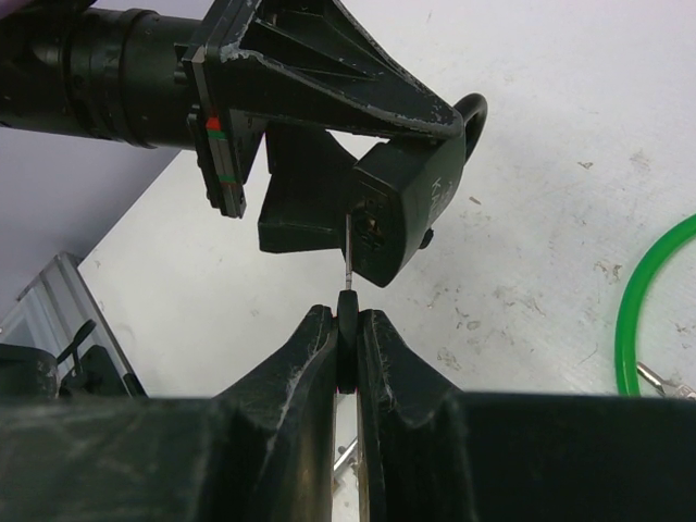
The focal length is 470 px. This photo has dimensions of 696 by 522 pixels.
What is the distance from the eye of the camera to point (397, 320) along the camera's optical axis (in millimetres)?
395

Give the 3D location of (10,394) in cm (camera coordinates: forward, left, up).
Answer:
(37.1, 26.5, -10.5)

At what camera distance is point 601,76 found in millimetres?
405

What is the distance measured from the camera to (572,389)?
31.6cm

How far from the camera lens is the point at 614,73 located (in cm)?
40.1

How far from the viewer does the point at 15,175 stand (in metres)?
0.572

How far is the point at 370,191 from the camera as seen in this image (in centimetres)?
16.0

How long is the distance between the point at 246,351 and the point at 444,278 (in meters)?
0.199

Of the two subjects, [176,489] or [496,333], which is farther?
[496,333]

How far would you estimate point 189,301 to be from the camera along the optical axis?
20.20 inches

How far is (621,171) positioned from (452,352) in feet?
0.636

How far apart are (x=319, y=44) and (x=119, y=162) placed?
548 mm

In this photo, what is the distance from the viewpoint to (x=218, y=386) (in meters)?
0.449

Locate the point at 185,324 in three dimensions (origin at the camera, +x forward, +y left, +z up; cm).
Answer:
(50.2, 17.2, -6.7)

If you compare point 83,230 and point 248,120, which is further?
point 83,230

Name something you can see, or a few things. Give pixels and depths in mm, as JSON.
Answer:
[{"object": "key", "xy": [347, 261], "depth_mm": 185}]

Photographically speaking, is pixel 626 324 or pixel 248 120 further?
pixel 626 324

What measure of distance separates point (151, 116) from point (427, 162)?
0.119 metres
